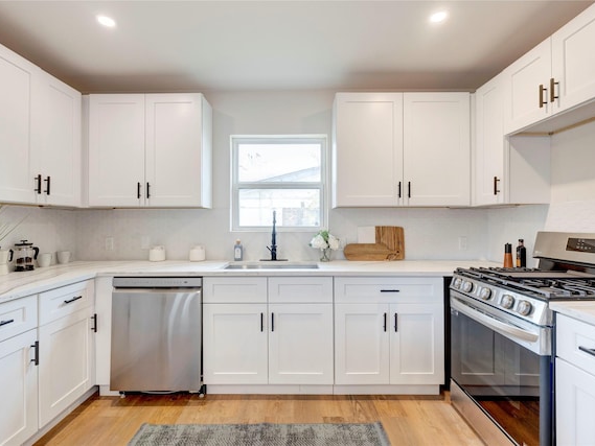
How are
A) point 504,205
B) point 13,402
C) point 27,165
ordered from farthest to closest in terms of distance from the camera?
point 504,205 > point 27,165 > point 13,402

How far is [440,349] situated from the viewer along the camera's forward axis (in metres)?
2.31

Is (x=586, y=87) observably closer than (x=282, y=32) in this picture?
Yes

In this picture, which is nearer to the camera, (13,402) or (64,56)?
(13,402)

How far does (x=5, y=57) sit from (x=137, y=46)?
75cm

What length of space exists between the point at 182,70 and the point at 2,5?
108cm

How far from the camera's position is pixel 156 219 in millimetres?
2958

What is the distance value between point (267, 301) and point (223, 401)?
29.8 inches

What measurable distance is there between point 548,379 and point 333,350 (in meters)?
1.24

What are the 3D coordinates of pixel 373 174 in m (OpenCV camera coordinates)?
(0.62, -0.39, 2.64)

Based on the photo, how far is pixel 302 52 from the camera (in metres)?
2.32

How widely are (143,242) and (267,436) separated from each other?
195 centimetres

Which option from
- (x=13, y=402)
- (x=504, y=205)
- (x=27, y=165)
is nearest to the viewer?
(x=13, y=402)

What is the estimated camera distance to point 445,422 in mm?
2036

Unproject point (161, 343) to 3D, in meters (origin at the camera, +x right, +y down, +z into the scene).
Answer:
(-0.95, 0.84, 2.23)

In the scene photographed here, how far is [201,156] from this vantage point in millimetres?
2634

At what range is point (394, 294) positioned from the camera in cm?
231

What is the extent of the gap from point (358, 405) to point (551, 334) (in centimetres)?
131

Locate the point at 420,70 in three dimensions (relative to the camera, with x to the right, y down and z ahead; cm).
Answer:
(100, -124, 264)

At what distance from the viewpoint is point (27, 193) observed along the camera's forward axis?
208 centimetres

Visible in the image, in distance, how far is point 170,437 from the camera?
6.08 feet

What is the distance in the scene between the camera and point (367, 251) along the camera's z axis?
9.68 feet

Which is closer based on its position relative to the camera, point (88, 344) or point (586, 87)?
point (586, 87)
